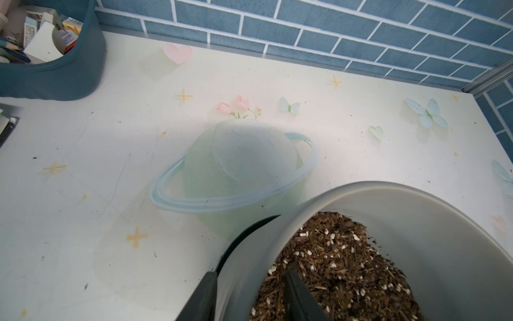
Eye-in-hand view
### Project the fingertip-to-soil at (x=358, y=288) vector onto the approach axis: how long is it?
2.7cm

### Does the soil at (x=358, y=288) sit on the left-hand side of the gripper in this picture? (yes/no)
no

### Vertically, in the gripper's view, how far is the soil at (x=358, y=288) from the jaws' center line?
down: 5.4cm

